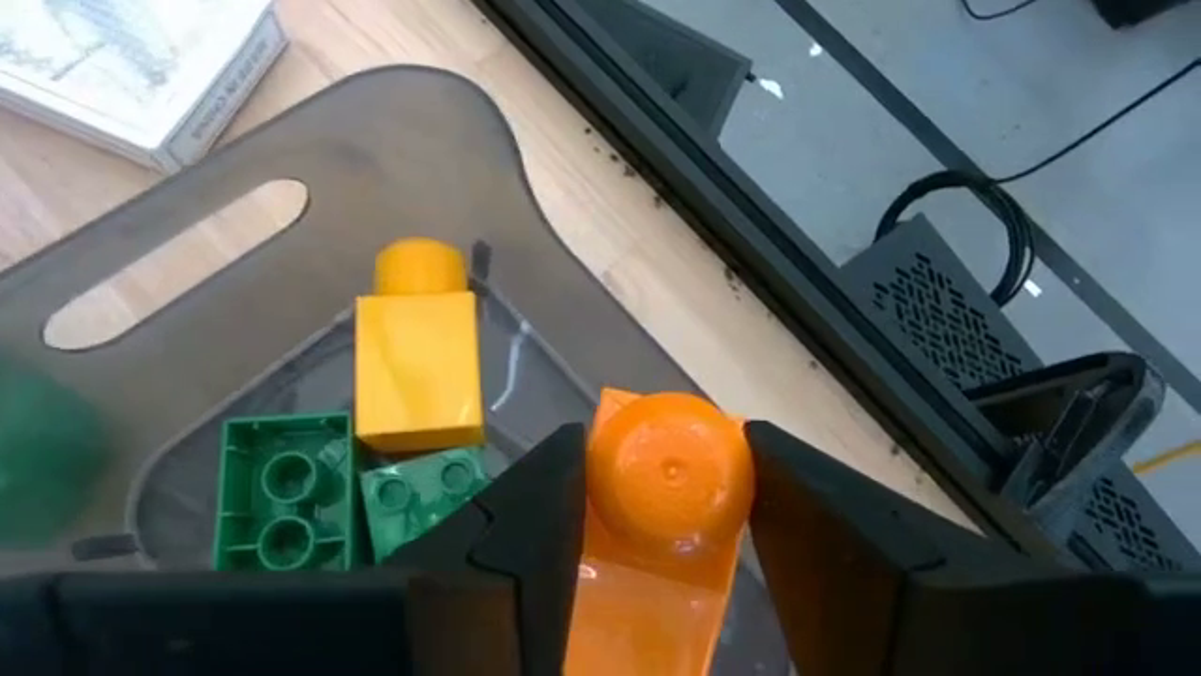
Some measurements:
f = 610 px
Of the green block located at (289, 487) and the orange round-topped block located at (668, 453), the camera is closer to the orange round-topped block.
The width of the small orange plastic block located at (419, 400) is 31 millimetres.
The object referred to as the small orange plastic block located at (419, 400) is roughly 58 millimetres long.
